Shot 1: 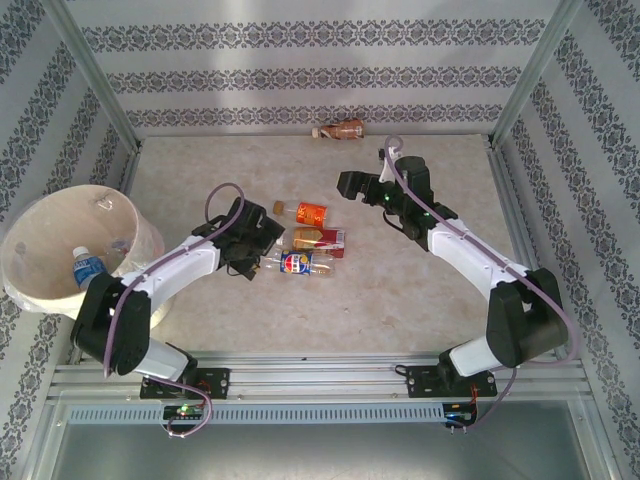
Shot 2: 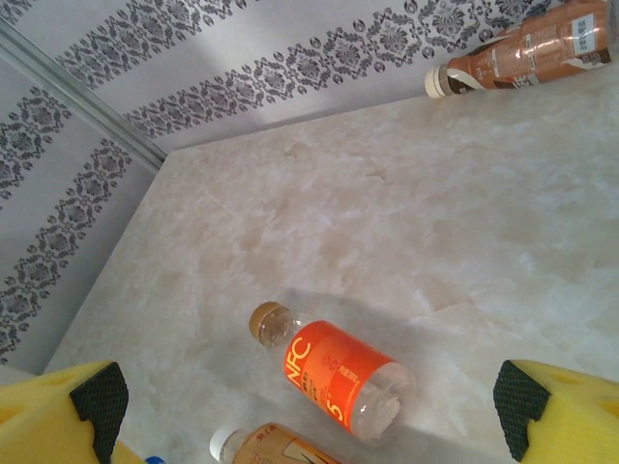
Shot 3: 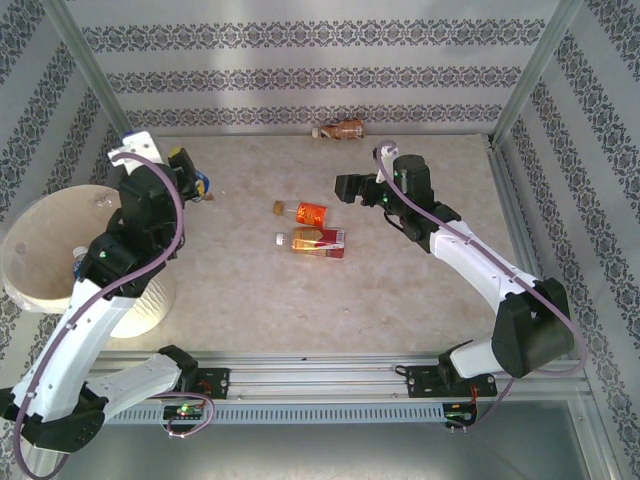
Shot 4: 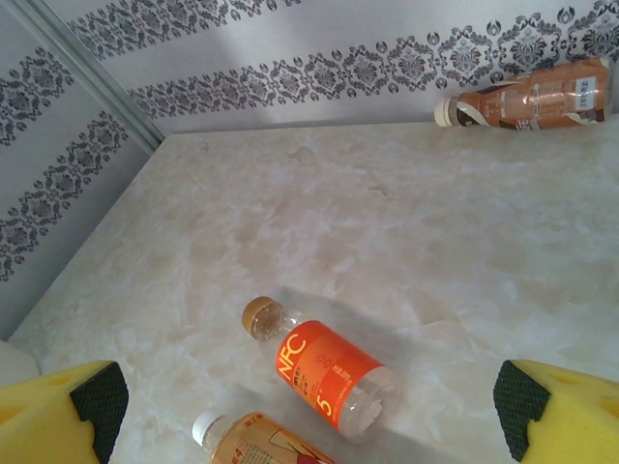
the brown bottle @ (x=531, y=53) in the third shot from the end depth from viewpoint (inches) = 12.9
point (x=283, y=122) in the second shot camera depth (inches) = 23.6
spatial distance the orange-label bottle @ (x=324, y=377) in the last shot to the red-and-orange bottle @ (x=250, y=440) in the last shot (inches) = 2.7
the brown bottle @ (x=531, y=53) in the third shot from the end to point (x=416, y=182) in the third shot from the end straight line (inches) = 5.8
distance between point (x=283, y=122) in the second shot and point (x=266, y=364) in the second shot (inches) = 15.0
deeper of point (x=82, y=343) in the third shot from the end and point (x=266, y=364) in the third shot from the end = point (x=82, y=343) in the third shot from the end
